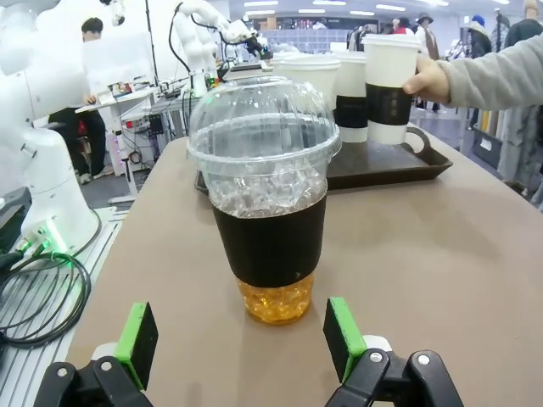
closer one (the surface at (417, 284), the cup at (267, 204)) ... The cup at (267, 204)
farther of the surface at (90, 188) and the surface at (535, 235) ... The surface at (90, 188)
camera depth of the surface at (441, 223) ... 34 centimetres
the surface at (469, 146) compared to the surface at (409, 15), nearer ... The surface at (469, 146)
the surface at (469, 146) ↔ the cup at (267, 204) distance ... 377 centimetres
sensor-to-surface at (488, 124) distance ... 258 centimetres
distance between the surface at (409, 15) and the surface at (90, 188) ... 643 centimetres
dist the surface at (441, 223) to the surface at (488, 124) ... 319 centimetres
